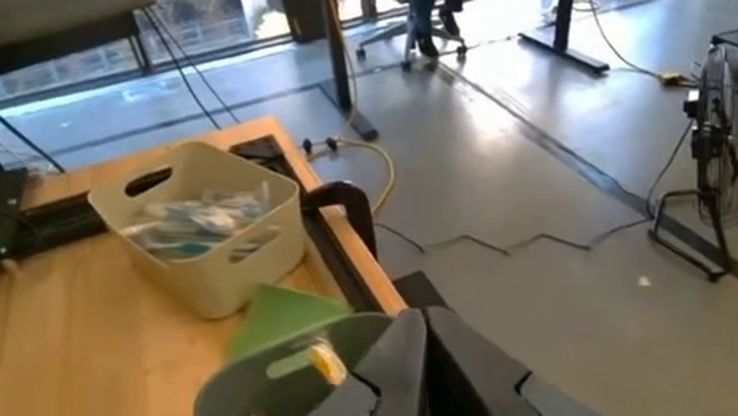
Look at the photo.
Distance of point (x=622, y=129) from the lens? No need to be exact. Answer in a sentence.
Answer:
Point (x=622, y=129) has a depth from the camera of 8 feet.
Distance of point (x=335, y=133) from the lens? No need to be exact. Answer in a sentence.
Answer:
Point (x=335, y=133) has a depth from the camera of 8 feet.
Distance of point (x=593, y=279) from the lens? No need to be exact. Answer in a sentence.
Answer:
Point (x=593, y=279) has a depth from the camera of 5 feet.
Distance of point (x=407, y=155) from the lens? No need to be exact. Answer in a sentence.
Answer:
Point (x=407, y=155) has a depth from the camera of 8 feet.
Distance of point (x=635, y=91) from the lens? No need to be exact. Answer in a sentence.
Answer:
Point (x=635, y=91) has a depth from the camera of 9 feet.
